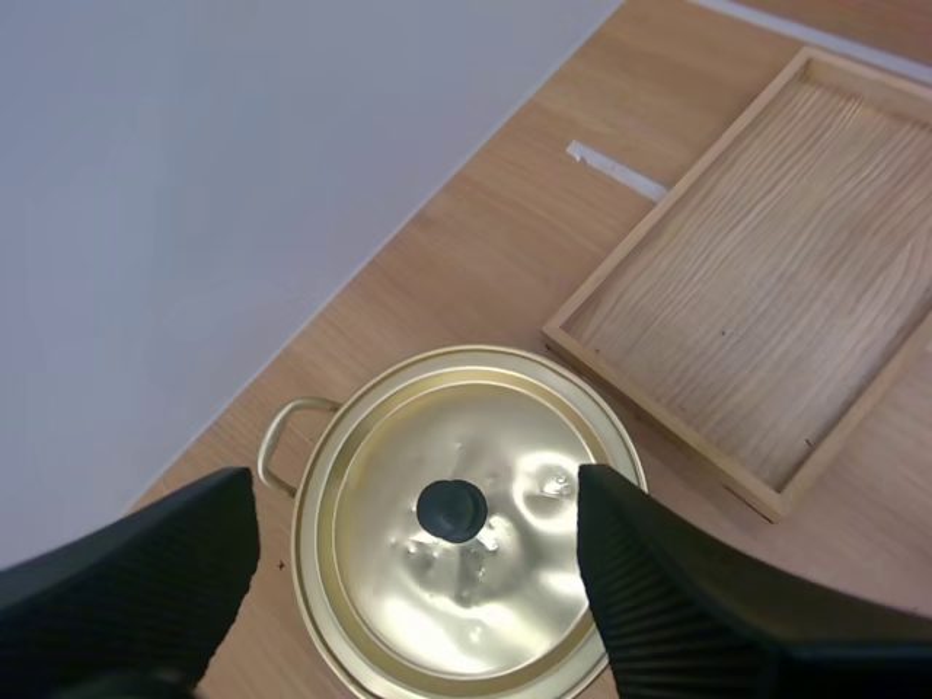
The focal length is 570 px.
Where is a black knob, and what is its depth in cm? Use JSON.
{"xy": [452, 506], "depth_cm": 23.8}
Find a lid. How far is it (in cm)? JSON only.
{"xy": [439, 581], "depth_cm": 25.2}
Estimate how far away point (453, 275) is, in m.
0.400
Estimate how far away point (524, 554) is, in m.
0.247
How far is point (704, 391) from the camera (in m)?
0.319
